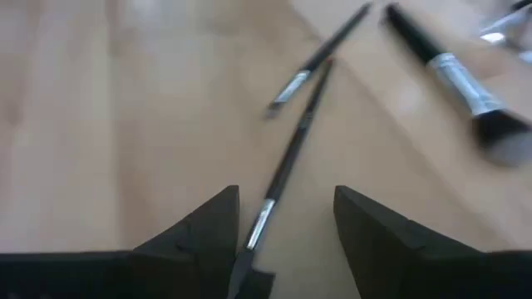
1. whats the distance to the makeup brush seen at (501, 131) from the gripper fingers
4.4 inches in a straight line.
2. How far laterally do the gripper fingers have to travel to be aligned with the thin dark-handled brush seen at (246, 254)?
Something like 0.7 inches to the left.
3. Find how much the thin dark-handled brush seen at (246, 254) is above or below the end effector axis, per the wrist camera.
0.6 inches down in the wrist view.
